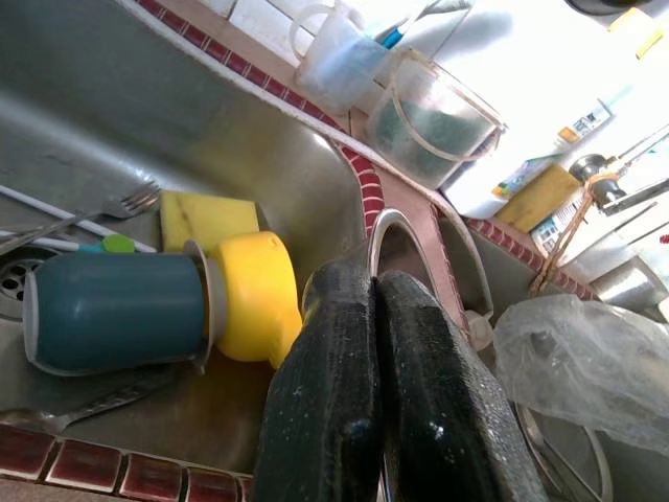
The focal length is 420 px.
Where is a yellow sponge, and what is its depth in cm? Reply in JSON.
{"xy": [204, 219], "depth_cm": 39.8}
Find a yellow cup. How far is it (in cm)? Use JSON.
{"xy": [257, 293], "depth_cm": 30.0}
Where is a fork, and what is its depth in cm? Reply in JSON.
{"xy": [84, 214], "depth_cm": 35.8}
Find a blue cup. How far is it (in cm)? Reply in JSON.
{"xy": [116, 311], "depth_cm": 25.6}
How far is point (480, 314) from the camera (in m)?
0.542
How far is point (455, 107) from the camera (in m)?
0.357
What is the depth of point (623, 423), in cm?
45.6
